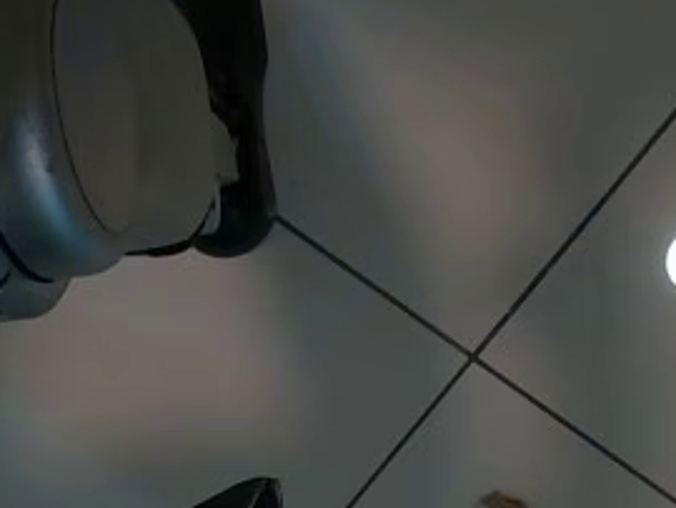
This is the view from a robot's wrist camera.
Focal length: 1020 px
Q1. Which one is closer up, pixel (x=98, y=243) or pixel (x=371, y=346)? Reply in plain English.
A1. Between pixel (x=98, y=243) and pixel (x=371, y=346), the one that comes first in depth is pixel (x=98, y=243).

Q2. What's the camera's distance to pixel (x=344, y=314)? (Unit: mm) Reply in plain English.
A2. Measured from the camera, pixel (x=344, y=314) is 646 mm away.

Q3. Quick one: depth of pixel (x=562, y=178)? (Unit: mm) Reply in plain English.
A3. The distance between the lens and pixel (x=562, y=178) is 617 mm.

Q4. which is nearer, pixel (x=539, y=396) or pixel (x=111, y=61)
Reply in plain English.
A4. Of pixel (x=111, y=61) and pixel (x=539, y=396), the one nearer the lens is pixel (x=111, y=61).

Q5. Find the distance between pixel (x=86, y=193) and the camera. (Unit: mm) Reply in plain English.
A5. The depth at pixel (x=86, y=193) is 234 mm.

